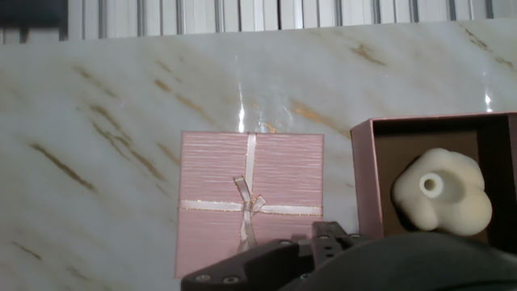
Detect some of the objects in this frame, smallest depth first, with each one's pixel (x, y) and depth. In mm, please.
white flower-shaped object: [443, 189], 373 mm
open pink box: [237, 191], 390 mm
open pink box: [384, 148], 415 mm

